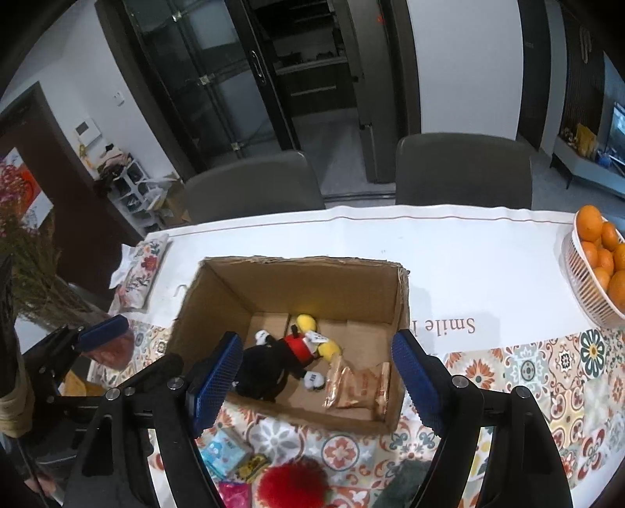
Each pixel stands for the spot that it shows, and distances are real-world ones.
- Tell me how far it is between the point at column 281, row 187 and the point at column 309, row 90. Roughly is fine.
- It's about 280 cm.
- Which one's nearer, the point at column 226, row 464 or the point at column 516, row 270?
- The point at column 226, row 464 is nearer the lens.
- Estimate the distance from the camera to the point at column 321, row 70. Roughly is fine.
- Close to 218 cm.
